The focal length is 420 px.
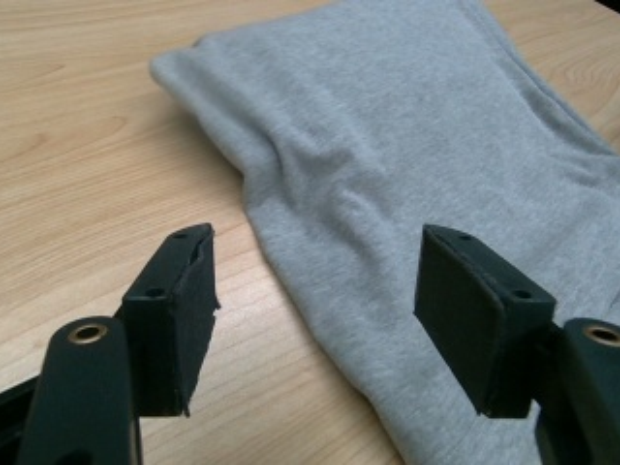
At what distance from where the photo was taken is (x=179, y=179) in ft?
0.689

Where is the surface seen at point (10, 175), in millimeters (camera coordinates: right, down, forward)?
(-145, -28, 191)

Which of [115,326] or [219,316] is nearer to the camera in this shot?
[115,326]

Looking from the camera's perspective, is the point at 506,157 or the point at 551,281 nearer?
the point at 551,281

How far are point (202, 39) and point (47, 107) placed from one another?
9.6 cm

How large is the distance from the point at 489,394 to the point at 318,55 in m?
0.193

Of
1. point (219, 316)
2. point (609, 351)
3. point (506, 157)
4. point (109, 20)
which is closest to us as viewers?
point (609, 351)

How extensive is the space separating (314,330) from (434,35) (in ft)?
0.650

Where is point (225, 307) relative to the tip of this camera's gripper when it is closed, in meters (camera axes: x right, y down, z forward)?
(-0.035, 0.023, 0.059)

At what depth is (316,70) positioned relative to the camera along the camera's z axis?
21.9 centimetres

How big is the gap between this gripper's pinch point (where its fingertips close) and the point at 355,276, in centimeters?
7.4

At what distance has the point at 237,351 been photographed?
0.533ft

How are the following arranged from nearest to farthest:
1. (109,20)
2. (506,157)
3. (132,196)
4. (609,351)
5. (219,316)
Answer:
(609,351) → (219,316) → (132,196) → (506,157) → (109,20)

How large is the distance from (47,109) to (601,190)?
31.8cm

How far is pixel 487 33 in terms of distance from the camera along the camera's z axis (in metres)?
0.295

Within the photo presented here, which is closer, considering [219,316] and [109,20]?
[219,316]

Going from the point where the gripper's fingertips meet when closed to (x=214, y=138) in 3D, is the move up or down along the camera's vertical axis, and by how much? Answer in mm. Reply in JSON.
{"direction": "up", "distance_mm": 53}

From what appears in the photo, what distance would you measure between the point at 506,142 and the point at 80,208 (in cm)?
23.5

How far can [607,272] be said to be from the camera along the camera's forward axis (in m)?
0.213

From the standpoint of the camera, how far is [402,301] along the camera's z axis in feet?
0.592

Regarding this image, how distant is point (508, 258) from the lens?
21.0 cm

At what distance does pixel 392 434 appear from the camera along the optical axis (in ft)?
0.497

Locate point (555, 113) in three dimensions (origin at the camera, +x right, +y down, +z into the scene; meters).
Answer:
(0.157, -0.077, 0.283)

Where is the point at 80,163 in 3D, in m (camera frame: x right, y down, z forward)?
(-0.117, -0.035, 0.204)

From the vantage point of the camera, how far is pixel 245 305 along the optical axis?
0.175 meters

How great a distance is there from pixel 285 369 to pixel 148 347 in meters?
0.100

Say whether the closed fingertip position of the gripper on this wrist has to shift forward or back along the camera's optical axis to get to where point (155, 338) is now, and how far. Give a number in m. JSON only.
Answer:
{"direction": "back", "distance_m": 0.044}
